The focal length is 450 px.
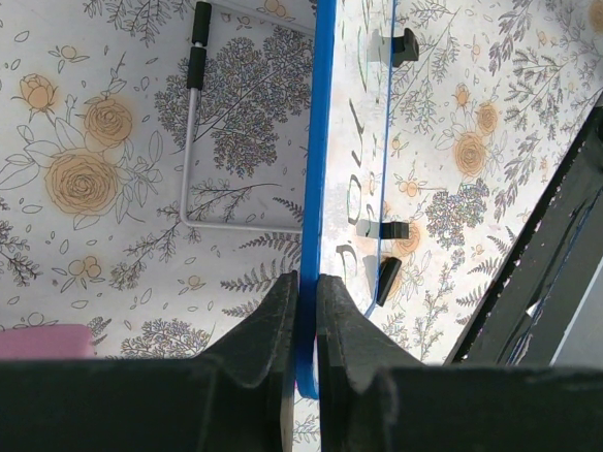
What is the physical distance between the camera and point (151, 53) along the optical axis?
0.938ft

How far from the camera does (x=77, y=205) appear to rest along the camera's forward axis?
0.273 meters

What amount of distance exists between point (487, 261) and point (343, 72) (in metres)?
0.337

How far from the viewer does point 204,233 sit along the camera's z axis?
0.308 m

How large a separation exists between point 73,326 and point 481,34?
417 mm

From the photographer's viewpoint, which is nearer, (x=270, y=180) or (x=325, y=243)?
(x=325, y=243)

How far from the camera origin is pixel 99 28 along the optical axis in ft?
0.894

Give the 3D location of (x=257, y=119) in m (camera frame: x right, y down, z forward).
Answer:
(-0.031, -0.076, 0.320)

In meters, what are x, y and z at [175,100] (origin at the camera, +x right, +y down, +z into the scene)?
(-0.082, -0.082, 0.294)

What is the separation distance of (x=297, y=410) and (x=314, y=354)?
0.826ft

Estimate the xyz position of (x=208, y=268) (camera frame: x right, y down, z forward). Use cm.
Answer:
(-6.4, 3.0, 31.0)

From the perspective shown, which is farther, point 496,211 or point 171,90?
point 496,211

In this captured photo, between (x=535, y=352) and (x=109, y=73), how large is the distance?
1.575 ft

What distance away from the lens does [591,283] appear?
51.0 cm

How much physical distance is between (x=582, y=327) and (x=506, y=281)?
0.151m

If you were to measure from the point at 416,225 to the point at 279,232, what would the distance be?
0.435ft

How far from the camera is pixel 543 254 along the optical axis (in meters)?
0.471

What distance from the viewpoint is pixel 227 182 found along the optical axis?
0.313 m

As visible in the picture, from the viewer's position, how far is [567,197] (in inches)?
19.00

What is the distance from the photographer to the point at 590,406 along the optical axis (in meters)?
0.031

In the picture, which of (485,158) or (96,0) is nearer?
(96,0)

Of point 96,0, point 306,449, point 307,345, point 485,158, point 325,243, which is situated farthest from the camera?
point 485,158

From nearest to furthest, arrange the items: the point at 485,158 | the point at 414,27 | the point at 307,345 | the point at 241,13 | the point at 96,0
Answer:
the point at 307,345
the point at 96,0
the point at 241,13
the point at 414,27
the point at 485,158
